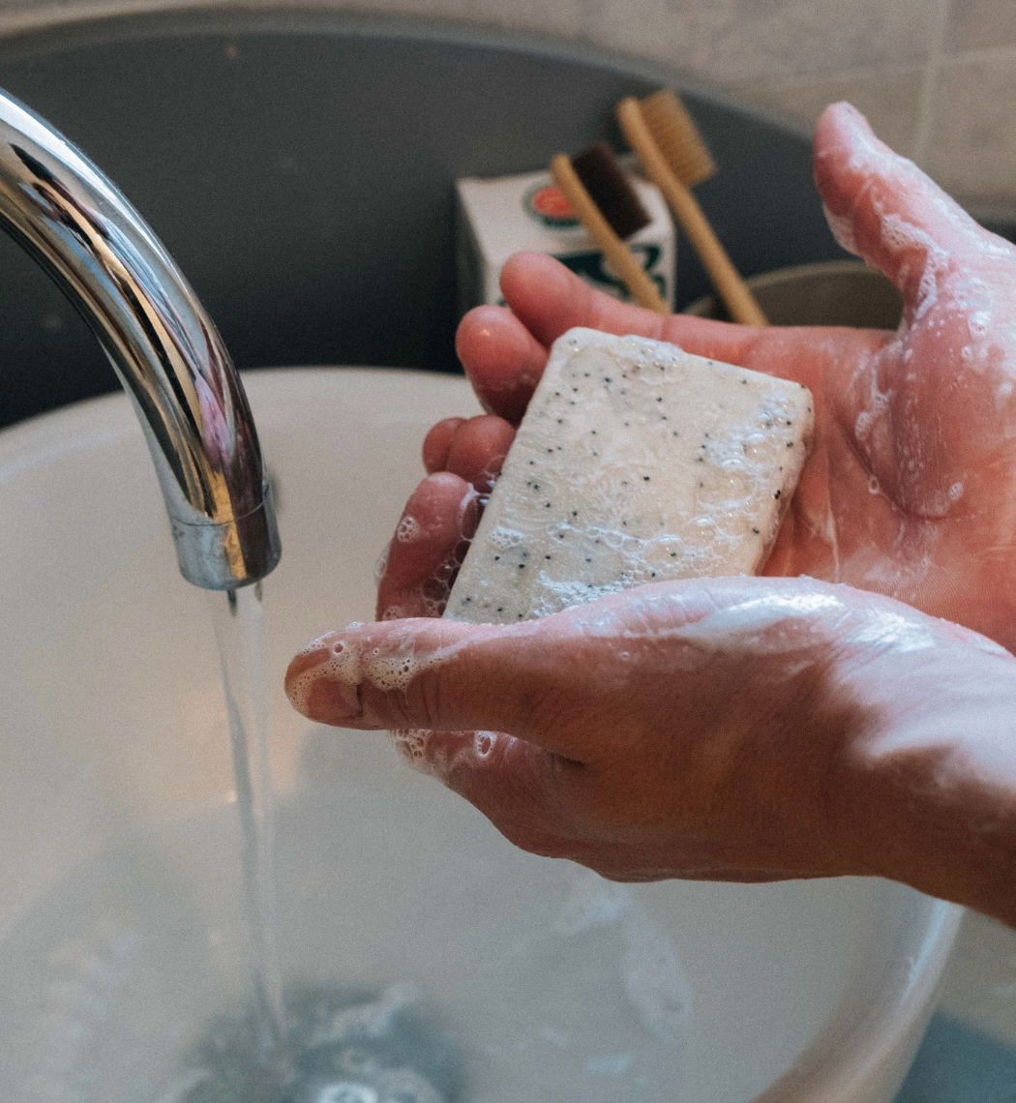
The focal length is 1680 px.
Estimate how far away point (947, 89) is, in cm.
53.1
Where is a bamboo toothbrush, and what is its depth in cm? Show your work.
Pixel: (677, 180)
Opposite edges: (644, 101), (748, 323)
Size in the image = √((748 − 644)² + (323 − 101)²) = 245 px
Real size ≈ 7.2 cm
Depth = focal length × real size / size in the image = 1680 × 7.2 / 245 = 49.4 cm
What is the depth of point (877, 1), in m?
0.505
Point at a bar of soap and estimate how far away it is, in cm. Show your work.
Pixel: (633, 478)
Opposite edges: (448, 600), (805, 388)
Size in the image = √((805 − 448)² + (600 − 388)²) = 415 px
Real size ≈ 9.2 cm
Depth = focal length × real size / size in the image = 1680 × 9.2 / 415 = 37.2 cm
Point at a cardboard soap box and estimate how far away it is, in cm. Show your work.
Pixel: (551, 234)
Opposite edges: (458, 229), (672, 245)
Size in the image = √((672 − 458)² + (245 − 229)²) = 215 px
Real size ≈ 6.2 cm
Depth = focal length × real size / size in the image = 1680 × 6.2 / 215 = 48.4 cm
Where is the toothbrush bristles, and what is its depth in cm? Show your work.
Pixel: (677, 136)
Opposite edges: (652, 94), (702, 181)
Size in the image = √((702 − 652)² + (181 − 94)²) = 100 px
Real size ≈ 2.9 cm
Depth = focal length × real size / size in the image = 1680 × 2.9 / 100 = 48.7 cm
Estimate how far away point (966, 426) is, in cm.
37.1
